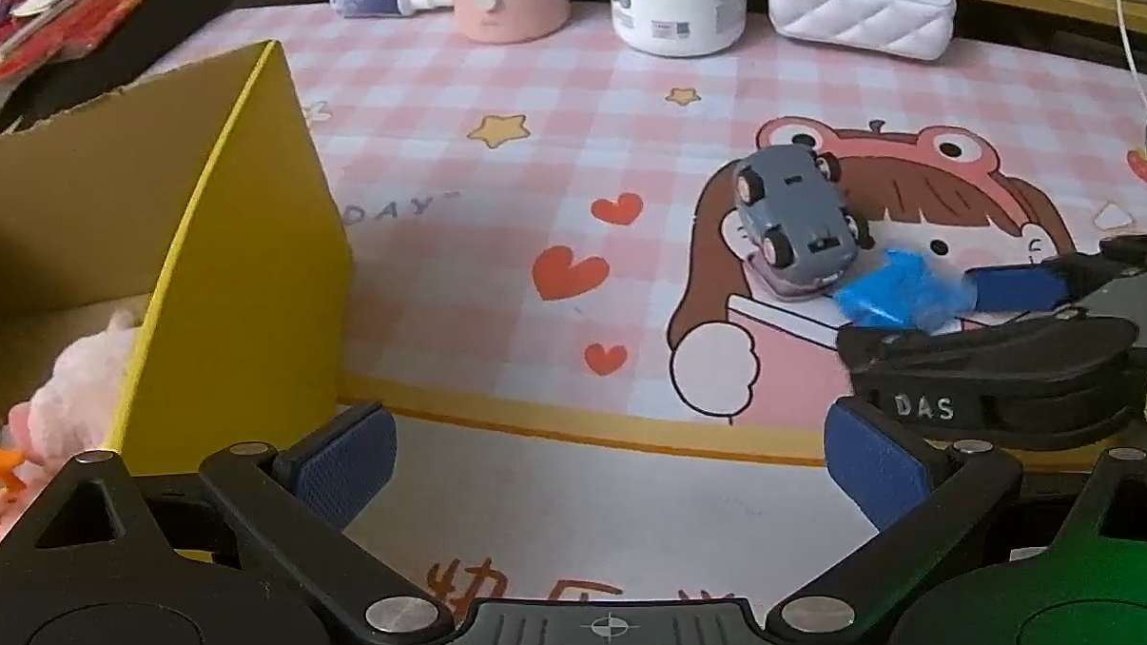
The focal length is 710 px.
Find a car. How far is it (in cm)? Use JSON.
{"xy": [796, 222], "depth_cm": 27.4}
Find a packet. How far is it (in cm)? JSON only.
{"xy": [891, 298], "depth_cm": 26.1}
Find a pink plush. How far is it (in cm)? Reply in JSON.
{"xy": [87, 379], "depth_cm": 17.8}
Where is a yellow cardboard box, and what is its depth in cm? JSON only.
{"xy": [230, 198], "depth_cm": 19.3}
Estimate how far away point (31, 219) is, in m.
0.27
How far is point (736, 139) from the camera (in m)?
0.39
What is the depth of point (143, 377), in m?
0.13
